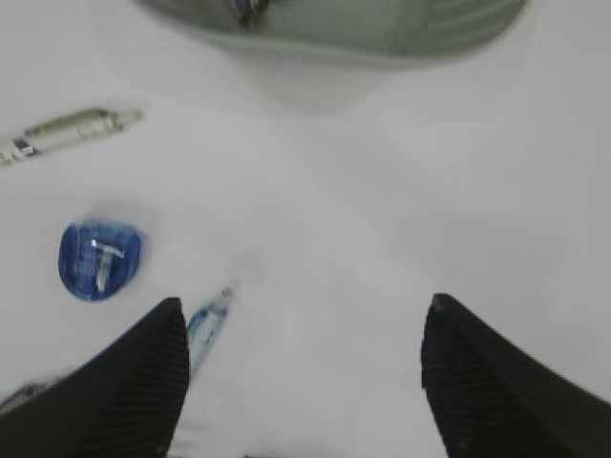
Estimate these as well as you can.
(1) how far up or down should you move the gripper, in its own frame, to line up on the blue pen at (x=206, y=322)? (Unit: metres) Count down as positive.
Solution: 0.088
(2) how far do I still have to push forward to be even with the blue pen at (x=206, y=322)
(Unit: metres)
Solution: 0.111
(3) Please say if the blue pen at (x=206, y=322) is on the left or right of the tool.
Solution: left
